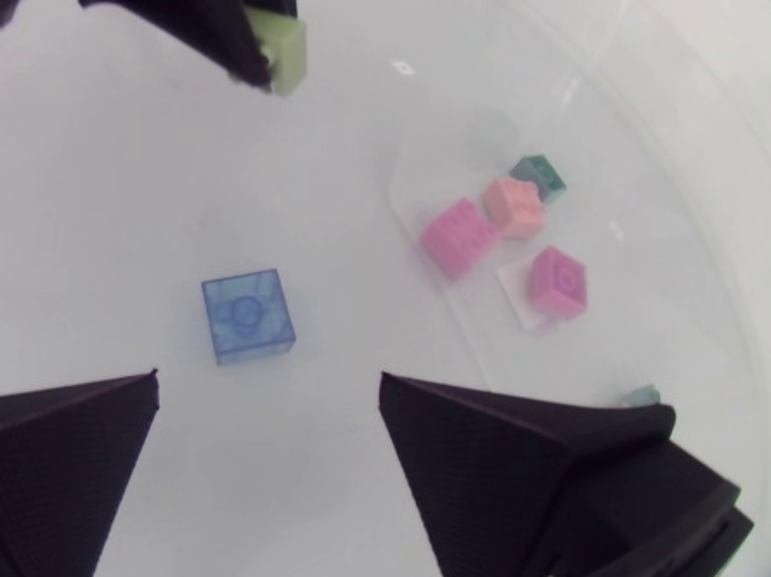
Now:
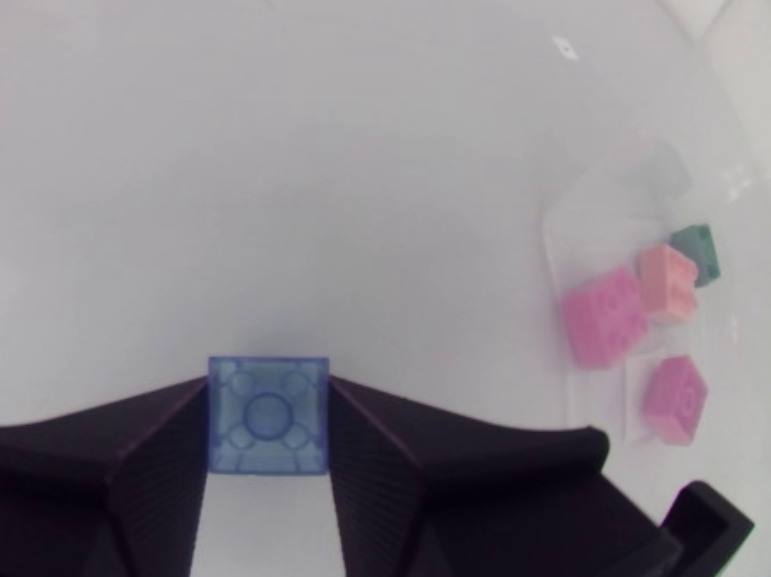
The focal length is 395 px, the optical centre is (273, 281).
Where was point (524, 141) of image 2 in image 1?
[365, 142]
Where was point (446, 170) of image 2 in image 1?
[308, 173]
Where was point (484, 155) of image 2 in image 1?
[335, 158]
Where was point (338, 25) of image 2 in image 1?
[218, 93]
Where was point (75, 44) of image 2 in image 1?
[26, 131]
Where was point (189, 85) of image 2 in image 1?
[120, 151]
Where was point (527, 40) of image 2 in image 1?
[363, 72]
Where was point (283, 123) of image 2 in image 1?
[190, 165]
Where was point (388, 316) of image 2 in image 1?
[287, 269]
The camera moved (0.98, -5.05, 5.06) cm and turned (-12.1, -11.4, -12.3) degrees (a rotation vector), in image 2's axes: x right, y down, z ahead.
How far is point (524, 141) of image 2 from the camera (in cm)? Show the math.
In image 1: (365, 142)
Lens distortion: too large to triangulate
Depth ≈ 14.5 cm
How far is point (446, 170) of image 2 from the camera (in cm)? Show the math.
In image 1: (308, 173)
Lens distortion: too large to triangulate
Depth ≈ 14.1 cm
